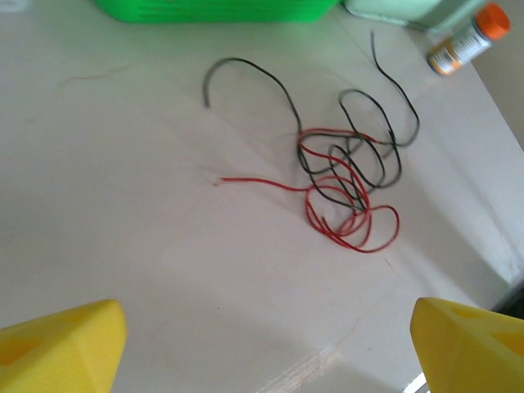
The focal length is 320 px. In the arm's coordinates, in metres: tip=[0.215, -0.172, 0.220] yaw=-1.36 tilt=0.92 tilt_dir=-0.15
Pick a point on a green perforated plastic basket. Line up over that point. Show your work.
Green perforated plastic basket: at (142, 11)
Where the gripper would land: (166, 324)
Offset right in the image ≈ -0.060 m
Offset up in the image ≈ 0.293 m
Image right, in the arm's axes = (cos(yaw), sin(yaw)) = (cos(-1.36), sin(-1.36)) = (0.209, -0.978)
Image up, in the arm's axes = (-sin(yaw), cos(yaw)) = (0.978, 0.209)
Move = offset right × image right + offset up × image up = -0.060 × (0.209, -0.978) + 0.293 × (0.978, 0.209) = (0.274, 0.120) m
Target = tip + move = (0.215, -0.172) + (0.274, 0.120) = (0.489, -0.052) m
Length of the move = √(0.274² + 0.120²) = 0.299 m
Lined up to begin with (within 0.02 m)? 0.299 ≥ 0.02, so no
